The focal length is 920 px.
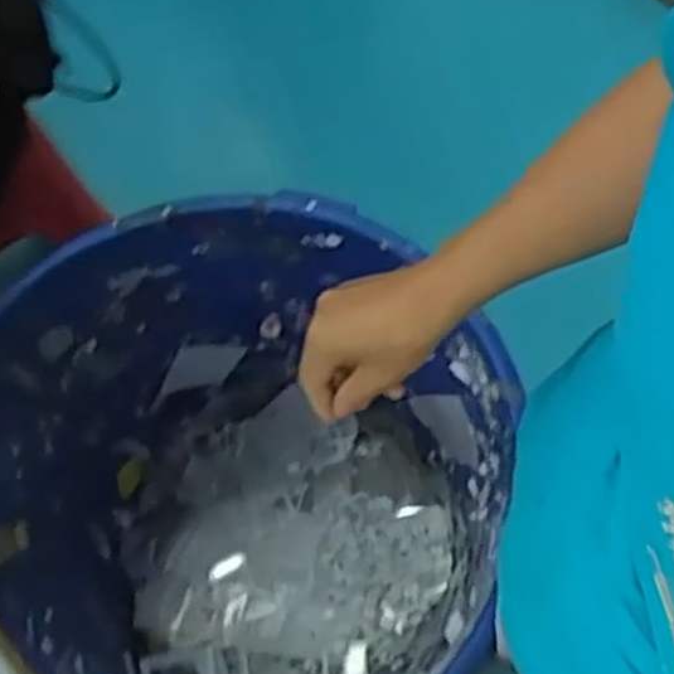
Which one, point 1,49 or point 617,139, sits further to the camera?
point 1,49

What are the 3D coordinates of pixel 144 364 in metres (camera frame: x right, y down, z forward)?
(-0.216, 0.032, 1.064)

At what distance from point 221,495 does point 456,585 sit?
1.091 feet

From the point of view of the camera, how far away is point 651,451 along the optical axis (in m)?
0.321

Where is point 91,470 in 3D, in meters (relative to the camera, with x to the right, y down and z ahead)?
(-0.288, 0.158, 1.116)

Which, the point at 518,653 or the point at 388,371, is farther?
the point at 388,371

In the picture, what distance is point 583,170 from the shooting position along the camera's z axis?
47.7cm

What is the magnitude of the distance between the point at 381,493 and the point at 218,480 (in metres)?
0.232

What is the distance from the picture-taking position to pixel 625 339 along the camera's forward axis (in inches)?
12.97

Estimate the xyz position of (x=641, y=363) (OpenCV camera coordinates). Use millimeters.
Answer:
(107, 9, 316)

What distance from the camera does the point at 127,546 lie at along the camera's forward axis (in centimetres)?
116.8

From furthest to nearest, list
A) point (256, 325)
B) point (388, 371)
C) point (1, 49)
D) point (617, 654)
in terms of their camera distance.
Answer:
point (256, 325) → point (1, 49) → point (388, 371) → point (617, 654)

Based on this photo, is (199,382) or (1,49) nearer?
(1,49)

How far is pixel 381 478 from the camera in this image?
1.151 meters

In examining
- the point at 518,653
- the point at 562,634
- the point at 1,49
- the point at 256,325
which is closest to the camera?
the point at 562,634

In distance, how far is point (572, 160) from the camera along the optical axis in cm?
47.9

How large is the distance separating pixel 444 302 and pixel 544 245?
2.63 inches

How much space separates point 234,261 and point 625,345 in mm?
671

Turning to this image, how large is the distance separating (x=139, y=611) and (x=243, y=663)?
0.482ft

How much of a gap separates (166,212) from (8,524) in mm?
334

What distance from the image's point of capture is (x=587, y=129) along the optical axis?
1.546 feet

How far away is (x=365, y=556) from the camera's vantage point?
1148 millimetres

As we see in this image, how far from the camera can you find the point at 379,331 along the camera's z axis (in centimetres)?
54.4
